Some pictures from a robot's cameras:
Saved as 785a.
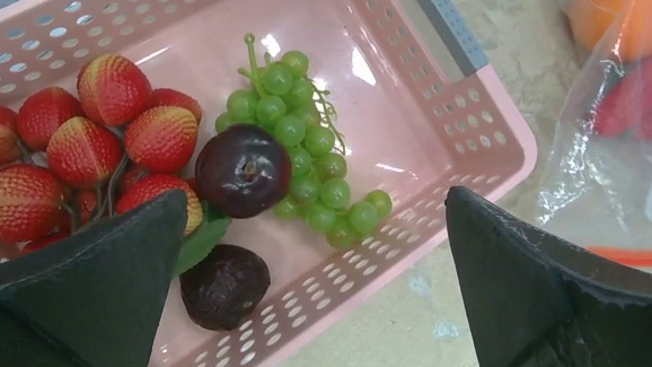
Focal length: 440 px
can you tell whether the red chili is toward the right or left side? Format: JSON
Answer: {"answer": "right"}
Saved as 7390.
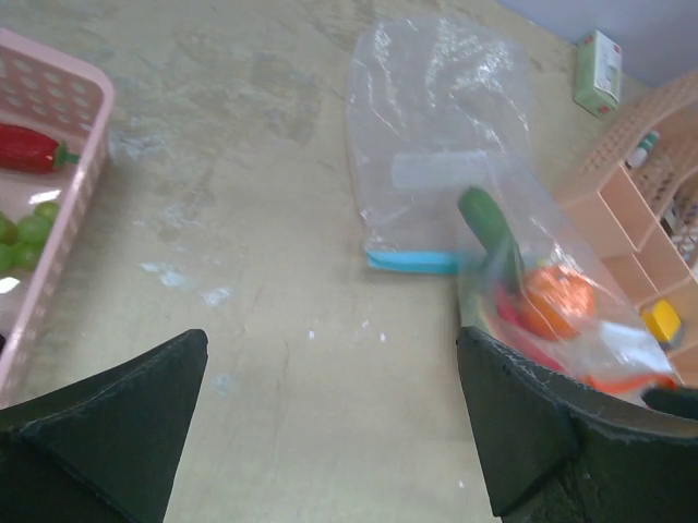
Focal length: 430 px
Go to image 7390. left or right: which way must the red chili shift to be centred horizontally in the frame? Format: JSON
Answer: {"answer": "right"}
